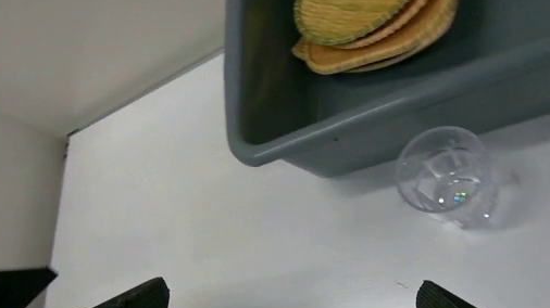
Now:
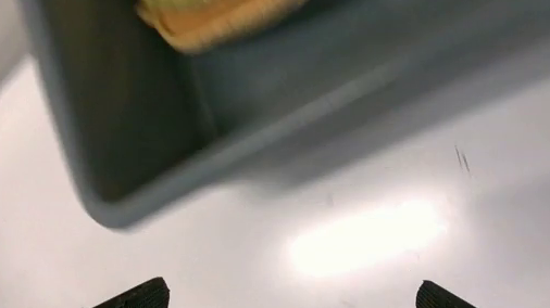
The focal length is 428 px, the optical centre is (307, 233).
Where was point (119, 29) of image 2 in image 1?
[278, 53]
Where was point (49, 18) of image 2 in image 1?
[244, 29]
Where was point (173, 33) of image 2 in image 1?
[317, 63]
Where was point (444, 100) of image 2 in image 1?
[508, 137]
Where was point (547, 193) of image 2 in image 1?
out of view
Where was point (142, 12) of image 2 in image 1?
[295, 49]
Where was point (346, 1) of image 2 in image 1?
[447, 66]
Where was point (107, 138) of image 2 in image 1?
[256, 110]
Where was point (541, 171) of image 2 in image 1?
out of view
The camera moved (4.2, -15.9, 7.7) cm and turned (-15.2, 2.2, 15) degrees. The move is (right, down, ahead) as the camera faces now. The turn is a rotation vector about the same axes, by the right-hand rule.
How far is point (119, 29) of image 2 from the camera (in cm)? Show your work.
Match in image 1: (278, 53)
Lens distortion: small
Without the rotation = (278, 53) rotated by (15.2, -2.2, -15) degrees = (185, -82)
Disparity in y = -82 - 29 = -111 px
Pixels from centre = -82 - 233 = -315 px
Depth = (focal length · move down - pixels from centre · move ahead) / disparity = (428 · (-15.9) - (-315) · 7.7) / (-111) = (-6805.2 - (-2425.5)) / (-111) = -4379.7 / (-111) = 39.5 cm
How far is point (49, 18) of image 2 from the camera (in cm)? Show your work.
Match in image 1: (244, 29)
Lens distortion: small
Without the rotation = (244, 29) rotated by (15.2, -2.2, -15) degrees = (137, -104)
Disparity in y = -104 - 18 = -122 px
Pixels from centre = -104 - 233 = -337 px
Depth = (focal length · move down - pixels from centre · move ahead) / disparity = (428 · (-15.9) - (-337) · 7.7) / (-122) = (-6805.2 - (-2594.9)) / (-122) = -4210.3 / (-122) = 34.5 cm
